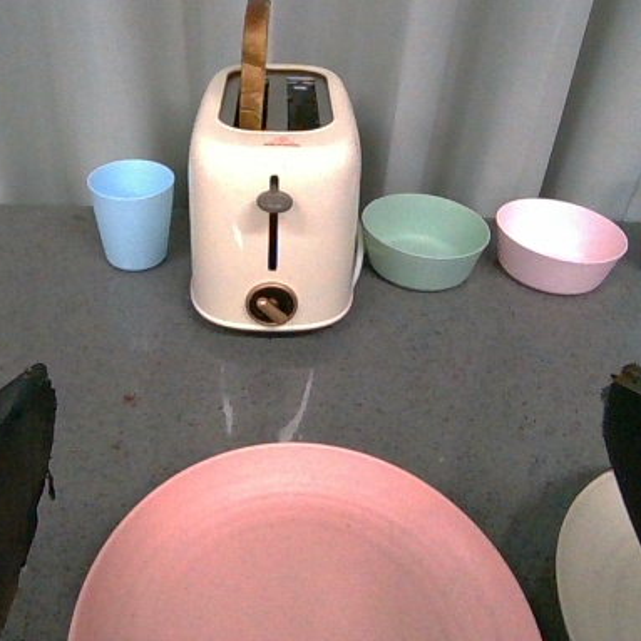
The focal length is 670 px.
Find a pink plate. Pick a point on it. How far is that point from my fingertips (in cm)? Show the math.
Where the fingertips would meet: pixel (325, 390), depth: about 10.2 cm
Pink plate: pixel (292, 541), depth: about 39.6 cm
Ahead = object depth - fingertip depth = 39.6 - 10.2 = 29.4 cm
Right of the fingertips: about 0.6 cm
Down from the fingertips: about 15.2 cm
Total distance = sqrt(ahead^2 + right^2 + down^2) = sqrt(29.4^2 + 0.6^2 + 15.2^2) = 33.1 cm
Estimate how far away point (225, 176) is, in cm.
47.2
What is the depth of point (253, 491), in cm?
41.3
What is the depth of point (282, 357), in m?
0.531
